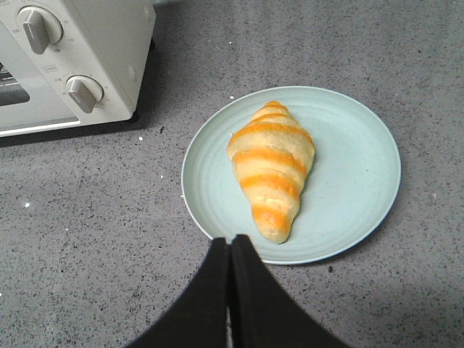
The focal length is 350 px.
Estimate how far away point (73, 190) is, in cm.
39.8
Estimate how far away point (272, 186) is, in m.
0.305
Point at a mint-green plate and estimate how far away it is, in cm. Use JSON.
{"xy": [349, 195], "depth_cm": 32.5}
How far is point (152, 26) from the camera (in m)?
0.500
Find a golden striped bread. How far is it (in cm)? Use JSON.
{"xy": [271, 151], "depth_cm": 31.7}
